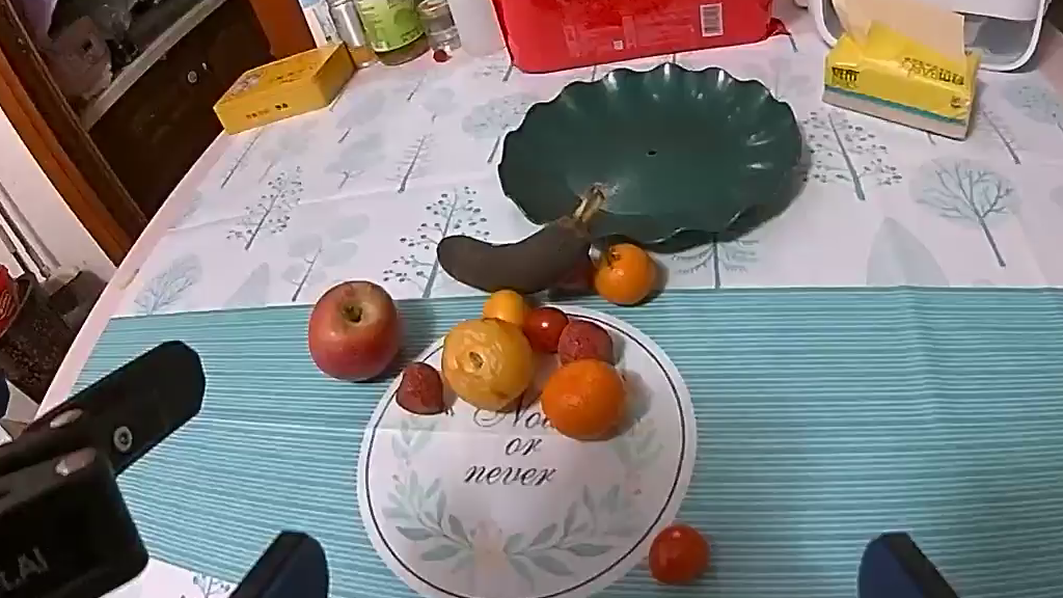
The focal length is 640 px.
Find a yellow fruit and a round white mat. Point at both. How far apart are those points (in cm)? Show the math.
Yellow fruit: at (488, 362), depth ≈ 35.4 cm
Round white mat: at (524, 532), depth ≈ 33.3 cm
Gap across the image ≈ 9.4 cm
Depth gap = 35.4 - 33.3 = 2.1 cm
Straight-line distance = √(gap across the image² + depth gap²) = √(9.4² + 2.1²) = 9.6 cm
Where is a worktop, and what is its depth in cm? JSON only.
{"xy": [955, 365], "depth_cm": 34.4}
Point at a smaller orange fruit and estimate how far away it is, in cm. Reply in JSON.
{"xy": [506, 305], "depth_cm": 39.9}
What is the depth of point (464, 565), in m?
0.327
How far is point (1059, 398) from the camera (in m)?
0.315
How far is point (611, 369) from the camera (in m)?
0.353
